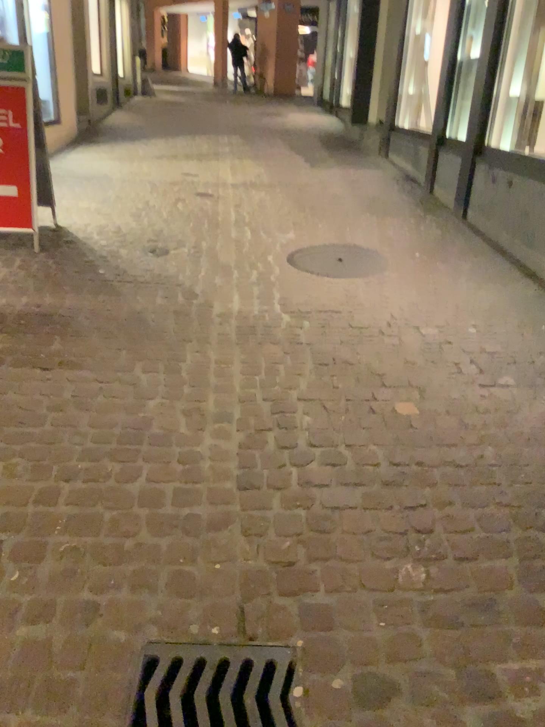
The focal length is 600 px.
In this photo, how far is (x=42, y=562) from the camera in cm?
162

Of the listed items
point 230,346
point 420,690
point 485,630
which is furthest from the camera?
point 230,346

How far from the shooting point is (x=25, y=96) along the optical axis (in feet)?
11.9

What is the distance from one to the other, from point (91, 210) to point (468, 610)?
4187 millimetres

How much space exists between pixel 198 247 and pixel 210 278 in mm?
624

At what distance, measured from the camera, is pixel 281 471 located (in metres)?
2.05

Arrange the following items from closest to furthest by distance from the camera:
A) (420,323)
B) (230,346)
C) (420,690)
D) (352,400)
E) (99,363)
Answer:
(420,690)
(352,400)
(99,363)
(230,346)
(420,323)

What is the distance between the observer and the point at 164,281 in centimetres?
359

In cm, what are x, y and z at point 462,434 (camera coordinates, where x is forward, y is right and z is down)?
(224, 71, 29)

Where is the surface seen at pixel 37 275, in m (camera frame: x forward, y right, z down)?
(3.52, -1.37, -0.47)

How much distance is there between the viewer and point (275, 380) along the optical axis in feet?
8.51

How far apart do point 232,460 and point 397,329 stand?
136cm

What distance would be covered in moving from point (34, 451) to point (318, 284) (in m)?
2.10

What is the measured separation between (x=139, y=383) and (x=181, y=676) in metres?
1.30

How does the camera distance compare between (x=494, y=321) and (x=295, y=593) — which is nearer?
(x=295, y=593)

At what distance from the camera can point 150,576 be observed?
1.62m

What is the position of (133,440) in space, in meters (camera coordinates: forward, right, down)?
(2.15, -0.49, 0.30)

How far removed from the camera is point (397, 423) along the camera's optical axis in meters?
2.31

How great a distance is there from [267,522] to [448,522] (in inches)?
21.7

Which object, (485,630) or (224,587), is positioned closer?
(485,630)

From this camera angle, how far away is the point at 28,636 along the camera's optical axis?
1.43 m

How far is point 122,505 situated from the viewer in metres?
1.85

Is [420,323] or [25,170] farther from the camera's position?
[25,170]
